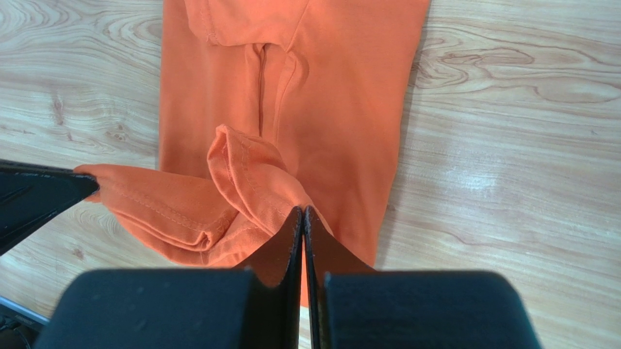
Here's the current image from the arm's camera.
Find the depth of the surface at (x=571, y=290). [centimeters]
20.9cm.
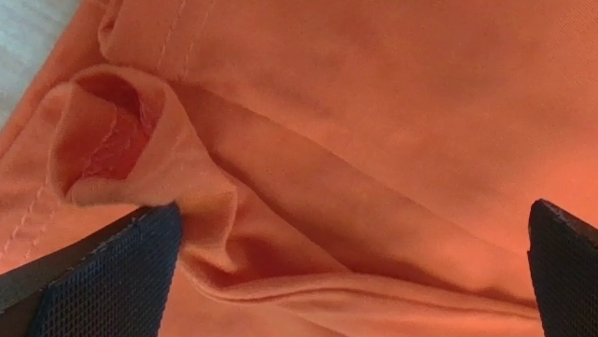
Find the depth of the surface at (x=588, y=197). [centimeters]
20.3cm.
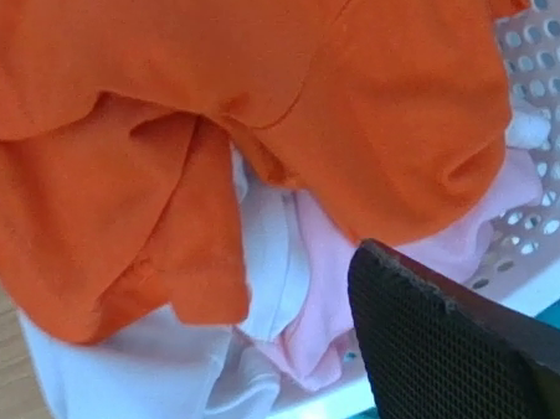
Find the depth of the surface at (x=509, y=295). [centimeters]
31.0cm.
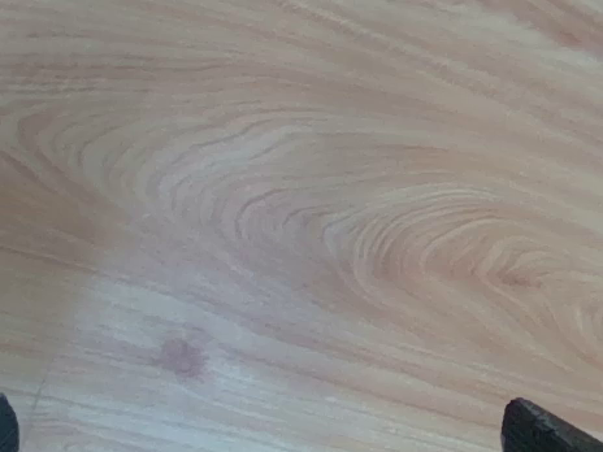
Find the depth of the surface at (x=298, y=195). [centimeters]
27.5cm.
